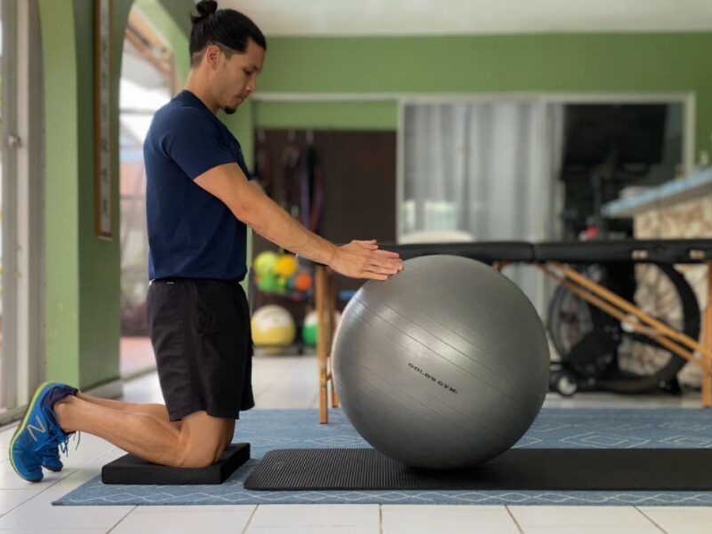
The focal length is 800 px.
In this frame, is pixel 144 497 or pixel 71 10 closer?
pixel 144 497

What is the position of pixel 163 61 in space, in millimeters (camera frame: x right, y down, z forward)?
(-1626, -1735, 6730)

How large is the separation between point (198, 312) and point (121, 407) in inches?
16.5

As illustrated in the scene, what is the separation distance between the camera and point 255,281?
7.73 meters

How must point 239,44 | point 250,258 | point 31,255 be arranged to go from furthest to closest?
1. point 250,258
2. point 31,255
3. point 239,44

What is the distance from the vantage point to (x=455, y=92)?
26.7 ft

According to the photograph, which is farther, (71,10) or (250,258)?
(250,258)

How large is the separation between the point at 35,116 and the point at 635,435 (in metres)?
3.04

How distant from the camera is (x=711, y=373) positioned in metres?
3.98

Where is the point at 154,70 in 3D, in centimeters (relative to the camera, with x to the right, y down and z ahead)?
(-180, -175, 711)

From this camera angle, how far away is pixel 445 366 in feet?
6.88

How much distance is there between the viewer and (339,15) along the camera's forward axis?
7.55m

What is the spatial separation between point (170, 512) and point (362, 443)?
41.2 inches

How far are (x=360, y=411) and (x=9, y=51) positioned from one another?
2.63 metres

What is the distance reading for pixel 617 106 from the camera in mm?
8205

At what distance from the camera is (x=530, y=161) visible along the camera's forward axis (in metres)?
8.24

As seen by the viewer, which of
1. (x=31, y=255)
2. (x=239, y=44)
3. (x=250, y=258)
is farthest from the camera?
(x=250, y=258)

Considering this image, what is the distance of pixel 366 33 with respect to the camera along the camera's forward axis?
8.10 m

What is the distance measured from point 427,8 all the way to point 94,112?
4061mm

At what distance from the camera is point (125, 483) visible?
234 cm

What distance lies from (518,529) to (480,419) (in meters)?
0.33

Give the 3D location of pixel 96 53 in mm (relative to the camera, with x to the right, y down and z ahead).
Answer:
(-1356, -1115, 4156)

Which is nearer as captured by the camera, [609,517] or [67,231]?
[609,517]
